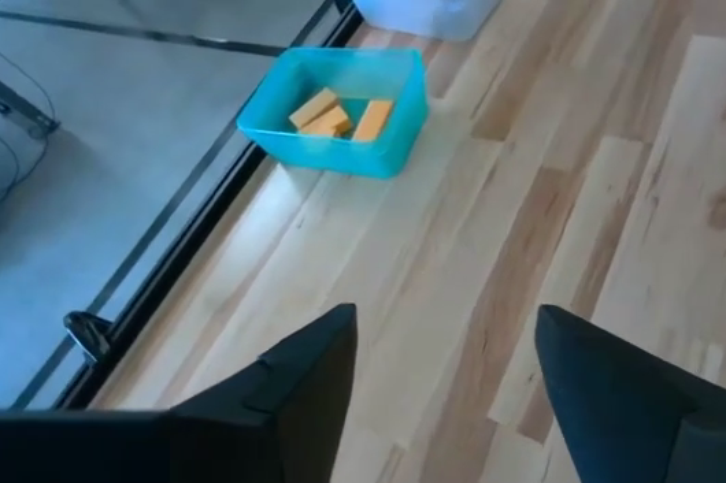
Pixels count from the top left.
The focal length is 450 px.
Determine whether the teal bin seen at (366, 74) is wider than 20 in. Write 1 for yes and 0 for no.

0

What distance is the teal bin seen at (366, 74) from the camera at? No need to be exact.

Estimated at 51 cm.

